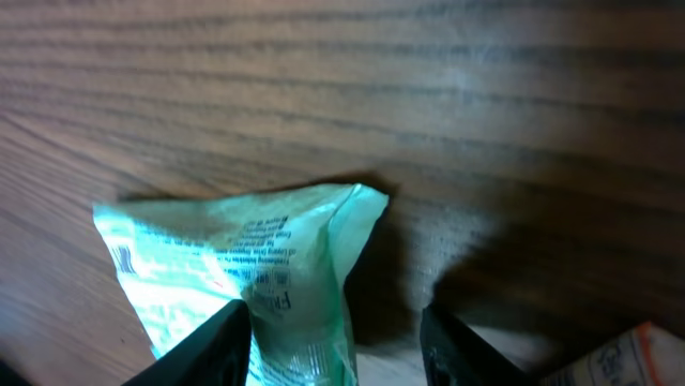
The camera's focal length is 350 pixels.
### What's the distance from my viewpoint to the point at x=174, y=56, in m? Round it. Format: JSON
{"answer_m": 0.10}

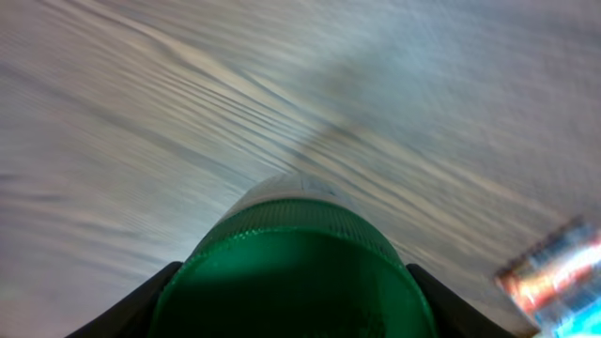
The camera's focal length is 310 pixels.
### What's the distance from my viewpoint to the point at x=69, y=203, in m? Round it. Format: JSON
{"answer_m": 0.27}

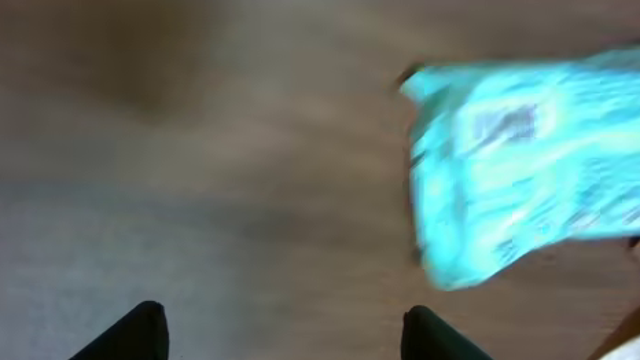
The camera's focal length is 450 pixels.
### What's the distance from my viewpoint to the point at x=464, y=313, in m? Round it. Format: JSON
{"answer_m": 0.20}

